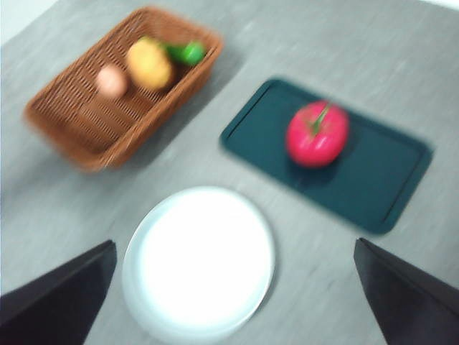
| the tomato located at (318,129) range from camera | 40.4 centimeters |
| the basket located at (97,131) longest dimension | 27.8 centimeters |
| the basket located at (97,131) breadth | 17.2 centimeters |
